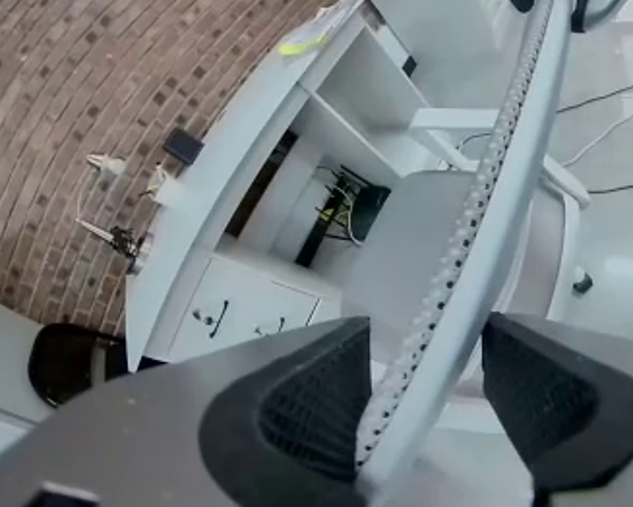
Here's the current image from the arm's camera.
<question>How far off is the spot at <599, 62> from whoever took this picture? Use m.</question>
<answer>Looks like 0.607 meters.</answer>
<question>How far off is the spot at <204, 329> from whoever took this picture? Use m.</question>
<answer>Looks like 0.840 meters.</answer>
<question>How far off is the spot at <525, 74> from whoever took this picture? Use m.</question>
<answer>Looks like 0.069 meters.</answer>
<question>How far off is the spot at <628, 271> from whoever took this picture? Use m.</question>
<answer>Looks like 0.520 meters.</answer>
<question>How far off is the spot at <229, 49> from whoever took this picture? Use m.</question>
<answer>Looks like 1.081 meters.</answer>
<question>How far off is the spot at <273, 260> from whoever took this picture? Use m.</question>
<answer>Looks like 1.287 meters.</answer>
